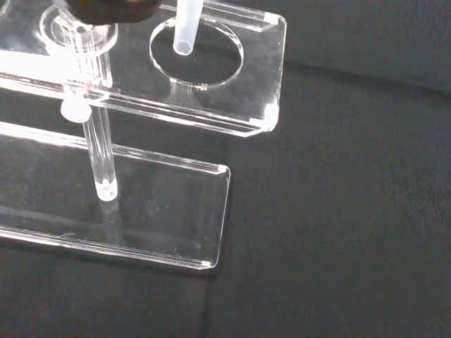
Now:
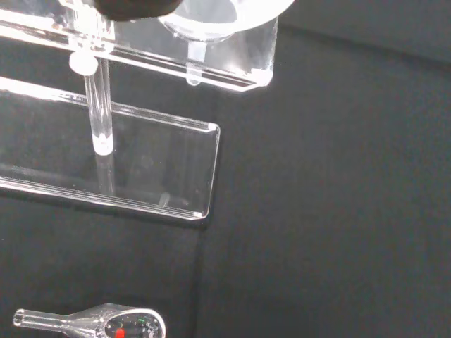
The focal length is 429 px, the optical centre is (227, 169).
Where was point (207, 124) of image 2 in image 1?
[217, 166]
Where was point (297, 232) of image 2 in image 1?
[314, 282]
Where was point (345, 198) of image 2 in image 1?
[366, 243]
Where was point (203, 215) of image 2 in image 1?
[212, 265]
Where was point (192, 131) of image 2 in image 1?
[201, 173]
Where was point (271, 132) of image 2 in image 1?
[284, 173]
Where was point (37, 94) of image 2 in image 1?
[41, 138]
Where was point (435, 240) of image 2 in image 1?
out of view
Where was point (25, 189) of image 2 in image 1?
[24, 239]
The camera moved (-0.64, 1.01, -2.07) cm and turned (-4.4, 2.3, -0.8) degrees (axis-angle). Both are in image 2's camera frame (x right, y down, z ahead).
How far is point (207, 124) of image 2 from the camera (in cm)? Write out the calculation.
Match in image 1: (217, 166)
Lens distortion: small
With the camera's turn undone = (217, 166) rotated by (4.4, -2.3, 0.8) degrees = (200, 133)
Disparity in y = 133 - 124 = 9 px, too small to triangulate
Depth by eye ≈ 42.0 cm
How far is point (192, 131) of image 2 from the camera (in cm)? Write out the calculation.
Match in image 1: (201, 173)
Lens distortion: small
With the camera's turn undone = (201, 173) rotated by (4.4, -2.3, 0.8) degrees = (184, 139)
Disparity in x = 184 - 192 = -8 px, too small to triangulate
Depth by eye ≈ 41.4 cm
